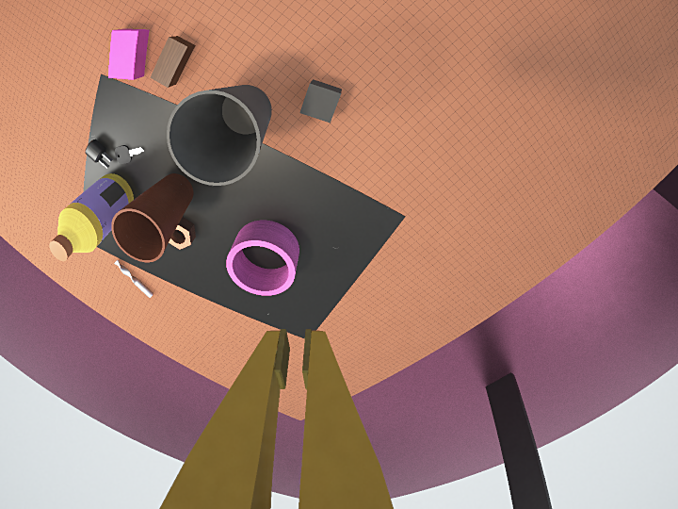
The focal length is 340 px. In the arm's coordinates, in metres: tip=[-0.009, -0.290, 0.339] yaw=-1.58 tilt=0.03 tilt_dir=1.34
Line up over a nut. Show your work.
Nut: at (187, 231)
Spot straight below the gripper: (334, 110)
Offset right in the picture ≈ -0.204 m
Offset up in the picture ≈ -0.145 m
Picture right, in the arm's axes = (cos(yaw), sin(yaw)) = (cos(-1.58), sin(-1.58)) = (-0.009, -1.000)
Picture up, in the arm's axes = (-sin(yaw), cos(yaw)) = (1.000, -0.009)
Move = offset right × picture right + offset up × picture up = -0.204 × (-0.009, -1.000) + (-0.145) × (1.000, -0.009) = (-0.143, 0.205) m
New position = tip + move = (-0.009, -0.290) + (-0.143, 0.205) = (-0.152, -0.085) m
Length of the move = √((-0.143)² + 0.205²) = 0.250 m
Lined up to begin with (within 0.02 m)? 0.250 ≥ 0.02, so no
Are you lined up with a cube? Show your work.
Cube: at (320, 101)
Spot straight below the gripper: (334, 110)
Offset right in the picture ≈ -0.012 m
Offset up in the picture ≈ 0.018 m
Picture right, in the arm's axes = (cos(yaw), sin(yaw)) = (cos(-1.58), sin(-1.58)) = (-0.009, -1.000)
Picture up, in the arm's axes = (-sin(yaw), cos(yaw)) = (1.000, -0.009)
Move = offset right × picture right + offset up × picture up = -0.012 × (-0.009, -1.000) + 0.018 × (1.000, -0.009) = (0.018, 0.012) m
New position = tip + move = (-0.009, -0.290) + (0.018, 0.012) = (0.009, -0.278) m
Length of the move = √(0.018² + 0.012²) = 0.022 m
Lined up (within 0.02 m)? 0.022 ≥ 0.02, so no
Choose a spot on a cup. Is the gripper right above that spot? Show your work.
Cup: at (218, 133)
Spot straight below the gripper: (334, 110)
Offset right in the picture ≈ -0.127 m
Offset up in the picture ≈ -0.011 m
Picture right, in the arm's axes = (cos(yaw), sin(yaw)) = (cos(-1.58), sin(-1.58)) = (-0.009, -1.000)
Picture up, in the arm's axes = (-sin(yaw), cos(yaw)) = (1.000, -0.009)
Move = offset right × picture right + offset up × picture up = -0.127 × (-0.009, -1.000) + (-0.011) × (1.000, -0.009) = (-0.010, 0.127) m
New position = tip + move = (-0.009, -0.290) + (-0.010, 0.127) = (-0.019, -0.163) m
Length of the move = √((-0.010)² + 0.127²) = 0.127 m
Lined up (within 0.02 m)? 0.127 ≥ 0.02, so no
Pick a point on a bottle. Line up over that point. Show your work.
Bottle: at (90, 217)
Spot straight below the gripper: (334, 110)
Offset right in the picture ≈ -0.294 m
Offset up in the picture ≈ -0.074 m
Picture right, in the arm's axes = (cos(yaw), sin(yaw)) = (cos(-1.58), sin(-1.58)) = (-0.009, -1.000)
Picture up, in the arm's axes = (-sin(yaw), cos(yaw)) = (1.000, -0.009)
Move = offset right × picture right + offset up × picture up = -0.294 × (-0.009, -1.000) + (-0.074) × (1.000, -0.009) = (-0.071, 0.295) m
New position = tip + move = (-0.009, -0.290) + (-0.071, 0.295) = (-0.080, 0.005) m
Length of the move = √((-0.071)² + 0.295²) = 0.303 m
Lined up to begin with (within 0.02 m)? 0.303 ≥ 0.02, so no
